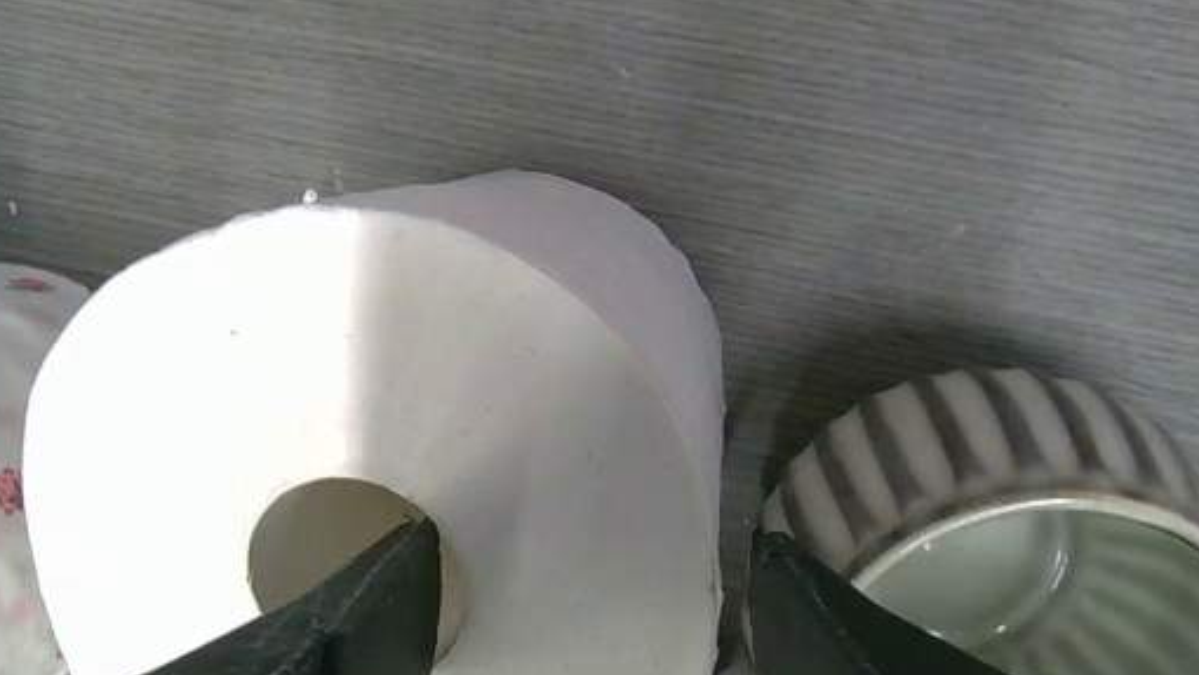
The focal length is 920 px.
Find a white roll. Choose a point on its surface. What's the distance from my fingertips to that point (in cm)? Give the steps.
Where the fingertips would meet: at (592, 547), depth ≈ 14.9 cm
White roll: at (490, 349), depth ≈ 12.5 cm
Forward = object depth - fingertip depth = 12.5 - 14.9 = -2.4 cm
Right of the fingertips ≈ -1.3 cm
Down from the fingertips ≈ -3.0 cm
Distance = sqrt(forward^2 + right^2 + down^2) = sqrt((-2.4)^2 + (-1.3)^2 + (-3.0)^2) = 4.1 cm
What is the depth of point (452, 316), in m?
0.124
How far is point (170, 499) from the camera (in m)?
0.139
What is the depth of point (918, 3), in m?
0.193
